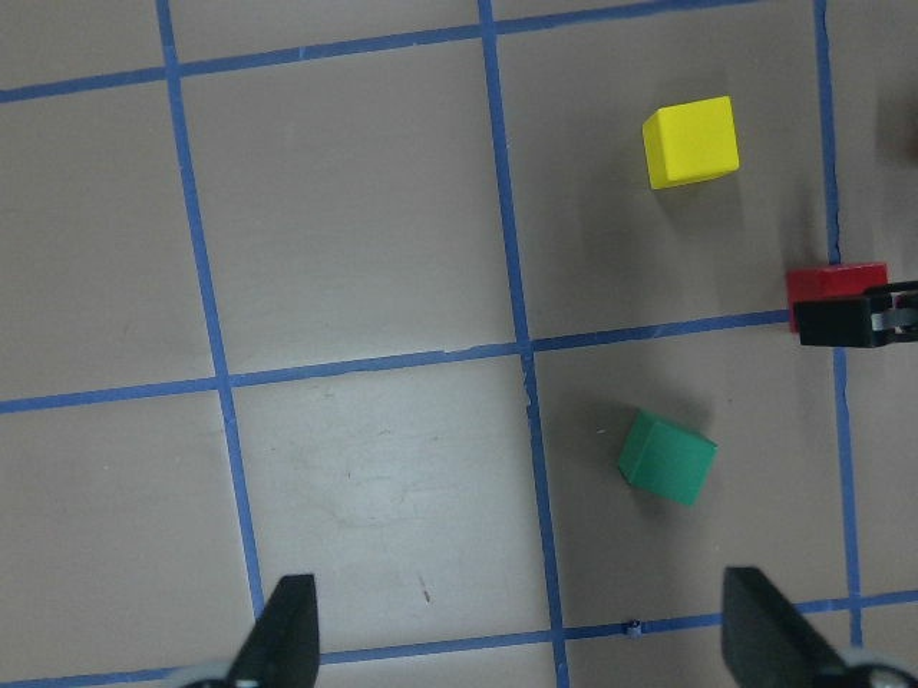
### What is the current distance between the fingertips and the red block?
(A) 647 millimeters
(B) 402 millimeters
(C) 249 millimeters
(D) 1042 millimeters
B

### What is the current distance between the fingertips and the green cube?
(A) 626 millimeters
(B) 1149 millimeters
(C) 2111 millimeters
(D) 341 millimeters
D

